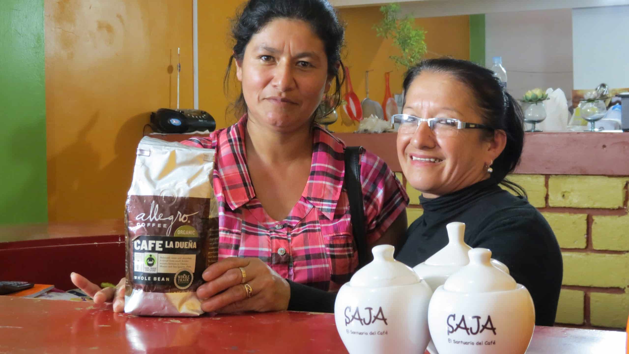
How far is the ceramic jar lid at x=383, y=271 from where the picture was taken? 1.02 metres
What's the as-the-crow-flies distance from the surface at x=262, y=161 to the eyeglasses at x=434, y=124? 0.38 metres
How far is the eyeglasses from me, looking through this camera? 1.56 metres
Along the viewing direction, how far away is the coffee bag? 1.24 metres
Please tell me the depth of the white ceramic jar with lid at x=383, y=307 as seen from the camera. 1.00 metres
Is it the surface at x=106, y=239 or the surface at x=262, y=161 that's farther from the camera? the surface at x=106, y=239
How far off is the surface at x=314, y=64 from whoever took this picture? 1.70 metres
